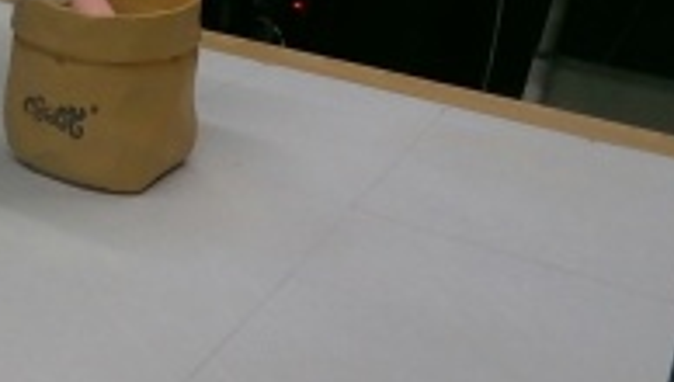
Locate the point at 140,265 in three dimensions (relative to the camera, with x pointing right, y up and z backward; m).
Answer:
(-0.072, -0.027, -0.268)

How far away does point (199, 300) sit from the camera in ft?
0.83

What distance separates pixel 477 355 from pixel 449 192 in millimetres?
118

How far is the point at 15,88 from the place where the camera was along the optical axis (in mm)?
307

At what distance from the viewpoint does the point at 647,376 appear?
251 millimetres

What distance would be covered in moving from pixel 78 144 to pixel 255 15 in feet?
5.87

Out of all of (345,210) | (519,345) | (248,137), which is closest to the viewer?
(519,345)

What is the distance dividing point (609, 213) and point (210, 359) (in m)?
0.21

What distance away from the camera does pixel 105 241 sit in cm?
28.0

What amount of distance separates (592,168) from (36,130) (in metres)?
0.27

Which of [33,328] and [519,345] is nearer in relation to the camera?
[33,328]

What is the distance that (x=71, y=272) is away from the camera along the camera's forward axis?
259mm

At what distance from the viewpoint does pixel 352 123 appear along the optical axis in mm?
416

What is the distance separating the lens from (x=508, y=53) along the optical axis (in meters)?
1.76

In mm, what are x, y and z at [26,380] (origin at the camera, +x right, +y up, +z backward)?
(-91, -55, -207)

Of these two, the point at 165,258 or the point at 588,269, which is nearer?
the point at 165,258

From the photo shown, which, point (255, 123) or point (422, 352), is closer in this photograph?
point (422, 352)

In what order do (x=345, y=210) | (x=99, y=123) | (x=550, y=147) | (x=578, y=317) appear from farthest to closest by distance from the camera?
(x=550, y=147) > (x=345, y=210) > (x=99, y=123) > (x=578, y=317)

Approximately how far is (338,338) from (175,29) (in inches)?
5.47

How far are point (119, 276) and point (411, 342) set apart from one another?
0.341 feet

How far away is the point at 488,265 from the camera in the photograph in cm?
29.9

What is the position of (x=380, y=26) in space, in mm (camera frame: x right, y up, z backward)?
(97, 397, -1903)

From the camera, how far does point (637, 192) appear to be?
37.6 centimetres
